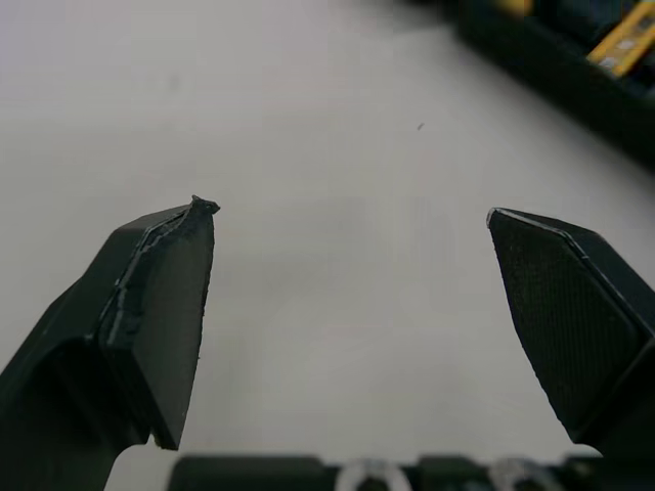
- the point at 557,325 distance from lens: 0.071 metres
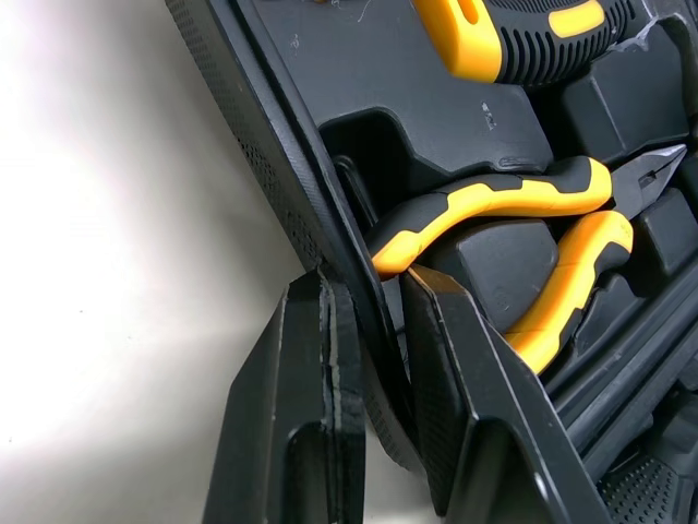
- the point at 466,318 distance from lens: 0.070 metres
